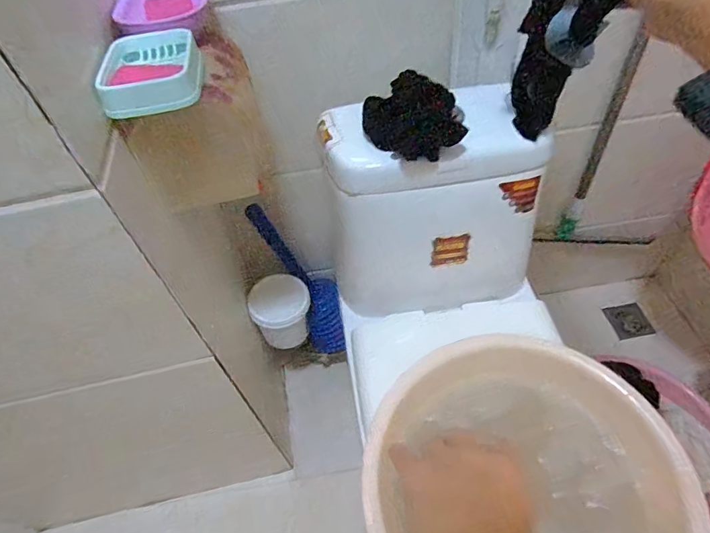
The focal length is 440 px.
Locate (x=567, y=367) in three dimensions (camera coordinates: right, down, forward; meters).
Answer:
(0.274, 0.130, 0.568)

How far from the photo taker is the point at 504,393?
22.78 inches

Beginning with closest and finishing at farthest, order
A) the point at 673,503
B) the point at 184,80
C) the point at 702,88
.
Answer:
the point at 702,88
the point at 184,80
the point at 673,503

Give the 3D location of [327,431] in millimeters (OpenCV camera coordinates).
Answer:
(-74, 442, 1184)

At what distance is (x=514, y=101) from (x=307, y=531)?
1.022 meters

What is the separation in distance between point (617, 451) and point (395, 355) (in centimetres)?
37.1

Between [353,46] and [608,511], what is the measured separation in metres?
0.740

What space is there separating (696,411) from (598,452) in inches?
24.40

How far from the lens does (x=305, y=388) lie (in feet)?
3.879

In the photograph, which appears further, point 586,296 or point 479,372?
point 586,296

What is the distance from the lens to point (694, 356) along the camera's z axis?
1.204 metres

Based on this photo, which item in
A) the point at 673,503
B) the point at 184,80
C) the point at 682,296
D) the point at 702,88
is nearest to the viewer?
the point at 702,88

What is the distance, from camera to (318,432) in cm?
116.8

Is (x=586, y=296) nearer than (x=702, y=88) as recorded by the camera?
No

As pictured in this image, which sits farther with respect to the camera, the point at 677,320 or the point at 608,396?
the point at 677,320

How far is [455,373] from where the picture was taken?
1.924 feet

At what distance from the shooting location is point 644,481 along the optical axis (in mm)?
497

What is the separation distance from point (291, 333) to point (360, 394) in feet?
0.852

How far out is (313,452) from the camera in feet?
3.732

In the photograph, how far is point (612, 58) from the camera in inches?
32.47

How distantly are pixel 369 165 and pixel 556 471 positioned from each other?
0.453 meters

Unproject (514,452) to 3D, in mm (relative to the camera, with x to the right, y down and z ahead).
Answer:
(200, 233, 554)

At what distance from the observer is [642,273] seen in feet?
4.094
